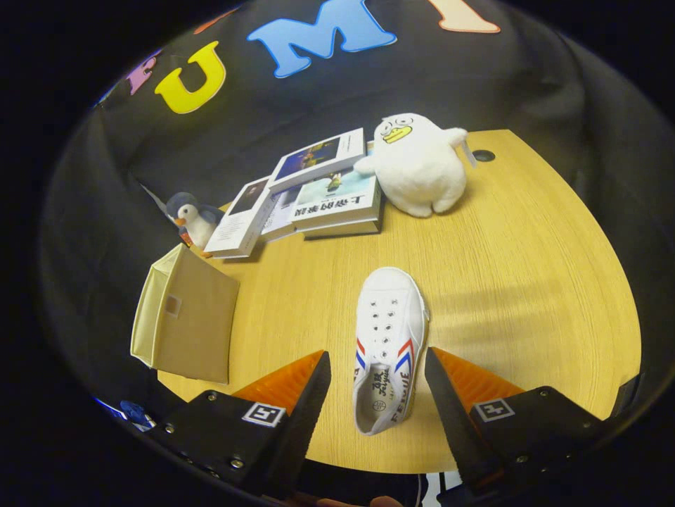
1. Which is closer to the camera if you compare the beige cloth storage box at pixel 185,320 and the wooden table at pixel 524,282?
wooden table
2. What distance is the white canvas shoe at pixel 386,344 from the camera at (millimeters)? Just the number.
231
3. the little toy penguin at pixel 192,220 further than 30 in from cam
nope
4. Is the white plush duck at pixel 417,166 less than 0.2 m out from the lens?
nope
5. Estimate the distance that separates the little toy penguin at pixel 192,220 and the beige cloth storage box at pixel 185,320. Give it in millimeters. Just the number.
357
